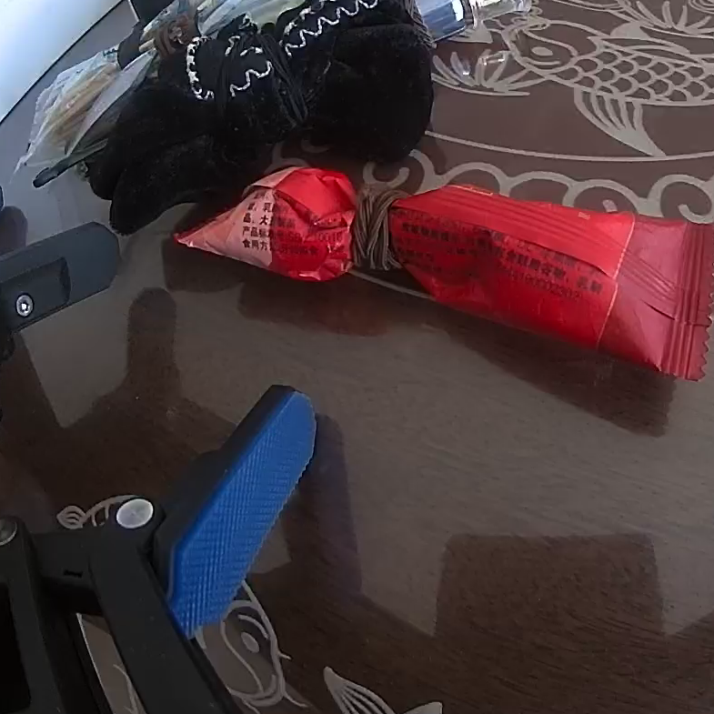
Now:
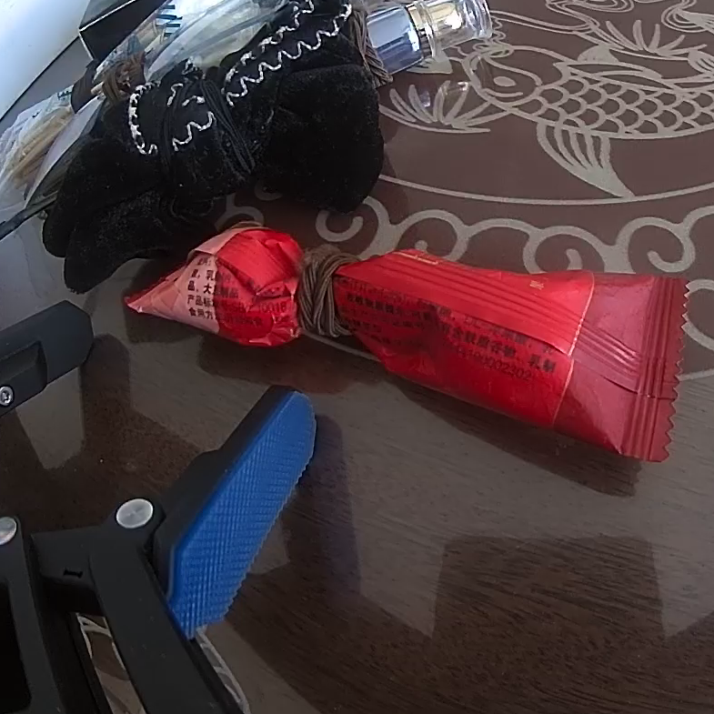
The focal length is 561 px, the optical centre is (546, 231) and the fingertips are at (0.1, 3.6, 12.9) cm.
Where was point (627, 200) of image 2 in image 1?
[658, 159]
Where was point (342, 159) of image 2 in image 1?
[394, 110]
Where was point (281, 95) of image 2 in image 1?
[337, 49]
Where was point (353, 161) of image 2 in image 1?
[403, 113]
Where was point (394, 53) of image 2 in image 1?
[438, 20]
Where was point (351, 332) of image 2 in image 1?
[402, 265]
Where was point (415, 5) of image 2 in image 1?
out of view
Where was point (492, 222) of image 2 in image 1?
[533, 174]
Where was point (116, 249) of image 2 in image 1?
[167, 189]
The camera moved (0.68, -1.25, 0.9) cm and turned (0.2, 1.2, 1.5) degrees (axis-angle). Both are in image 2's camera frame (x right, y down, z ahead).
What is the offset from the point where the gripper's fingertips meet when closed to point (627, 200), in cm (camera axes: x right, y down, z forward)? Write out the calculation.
Same point in image 1: (658, 159)
Lens distortion: small
With the camera's turn undone = (658, 159) rotated by (-0.2, -1.2, -1.5) degrees = (644, 159)
Parallax in y = 159 - 200 = -41 px
Pixels from centre = 159 - 231 = -72 px
Depth = (focal length * move down - pixels from centre * move ahead) / parallax = (561 * (-1.25) - (-72) * 0.9) / (-41) = (-701.25 - (-64.8)) / (-41) = -636.45 / (-41) = 15.5 cm
Right of the camera = (x - centre x) * depth / focal length = (627 - 546) * 15.5 / 561 = 2.2 cm
Down from the camera = (y - centre y) * depth / focal length = (200 - 231) * 15.5 / 561 = -0.9 cm
From the fingertips = (right, down, depth) - fingertips = (2.2, -0.9, 15.5) - (0.1, 3.6, 12.9) = (2.1, -4.5, 2.6) cm
Would the fingertips close on that exact spot? no
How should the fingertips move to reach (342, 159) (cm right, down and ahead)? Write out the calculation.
Same point in image 1: (394, 110)
Lens distortion: small
With the camera's turn undone = (394, 110) rotated by (-0.2, -1.2, -1.5) degrees = (378, 116)
Parallax in y = 116 - 159 = -43 px
Pixels from centre = 116 - 231 = -115 px
Depth = (focal length * move down - pixels from centre * move ahead) / parallax = (561 * (-1.25) - (-115) * 0.9) / (-43) = (-701.25 - (-103.5)) / (-43) = -597.75 / (-43) = 13.9 cm
Right of the camera ~ -5.3 cm
Down from the camera ~ -1.9 cm
From the fingertips = (right, down, depth) - fingertips = (-5.3, -1.9, 13.9) - (0.1, 3.6, 12.9) = (-5.4, -5.5, 1.0) cm
Would the fingertips close on that exact spot? no
